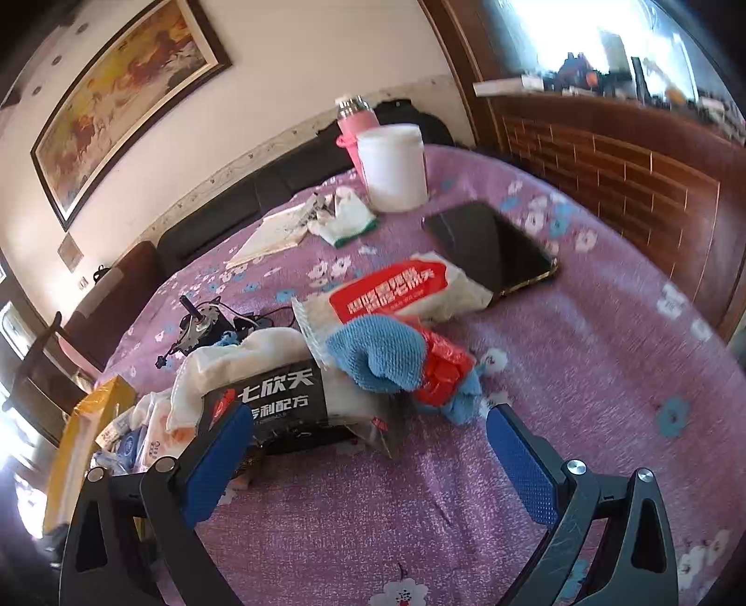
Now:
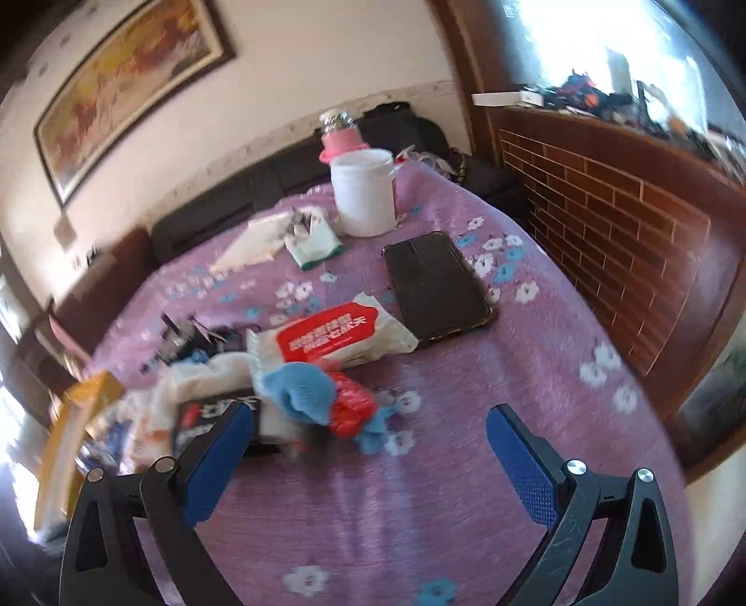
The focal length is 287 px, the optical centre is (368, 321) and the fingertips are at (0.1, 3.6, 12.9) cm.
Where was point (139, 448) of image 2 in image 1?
[154, 451]
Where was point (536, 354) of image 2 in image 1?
[613, 296]
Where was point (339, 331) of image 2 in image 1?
[406, 286]
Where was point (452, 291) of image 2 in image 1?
[514, 244]
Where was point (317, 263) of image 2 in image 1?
[351, 239]
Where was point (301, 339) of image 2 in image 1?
[361, 299]
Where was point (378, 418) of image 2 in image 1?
[473, 376]
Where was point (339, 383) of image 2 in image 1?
[427, 335]
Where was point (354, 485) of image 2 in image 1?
[447, 466]
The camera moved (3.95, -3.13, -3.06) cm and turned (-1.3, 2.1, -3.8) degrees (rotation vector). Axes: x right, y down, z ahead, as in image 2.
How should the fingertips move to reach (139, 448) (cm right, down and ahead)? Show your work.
Match in image 1: (154, 451)
Lens distortion: too large to triangulate
Depth by eye ≈ 15.9 cm
Right of the camera ≈ -18.6 cm
Down from the camera ≈ 10.2 cm
From the fingertips = (right, down, depth) − fingertips = (-18.6, 10.2, 15.9) − (0.1, 3.6, 12.9) = (-18.7, 6.6, 3.0) cm
Would closing now pinch that exact spot? no
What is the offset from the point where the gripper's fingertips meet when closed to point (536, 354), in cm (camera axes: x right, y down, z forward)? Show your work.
Match in image 1: (613, 296)
Lens distortion: too large to triangulate
Depth by eye ≈ 17.5 cm
Right of the camera ≈ 11.8 cm
Down from the camera ≈ 2.3 cm
From the fingertips = (right, down, depth) − fingertips = (11.8, 2.3, 17.5) − (0.1, 3.6, 12.9) = (11.7, -1.3, 4.6) cm
Would closing now pinch that exact spot? no
